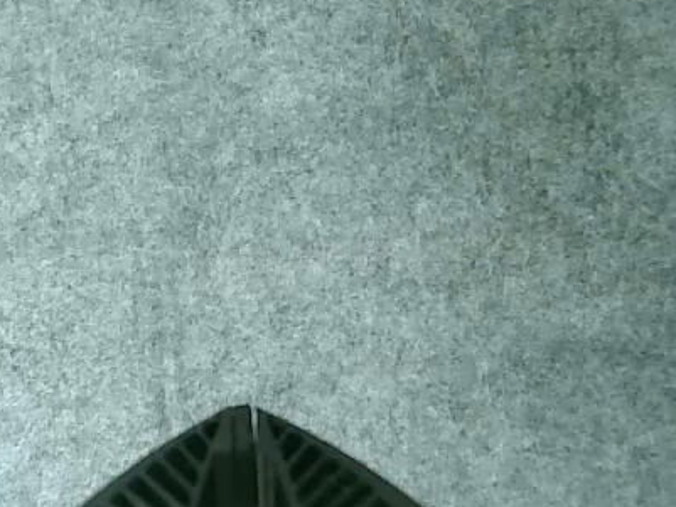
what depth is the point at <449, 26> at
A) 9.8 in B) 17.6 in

A) 9.8 in

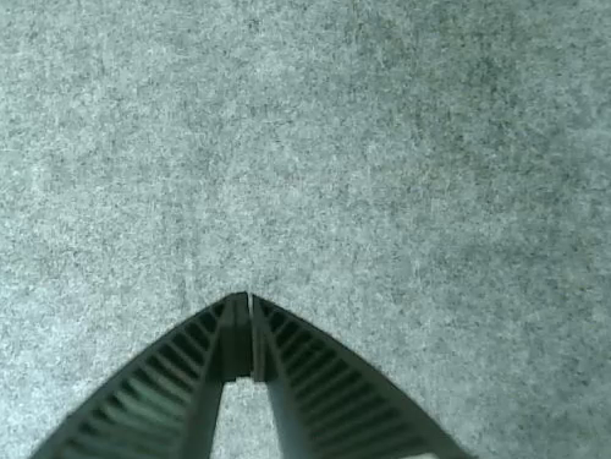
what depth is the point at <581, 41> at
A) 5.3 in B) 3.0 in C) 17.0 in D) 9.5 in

D) 9.5 in

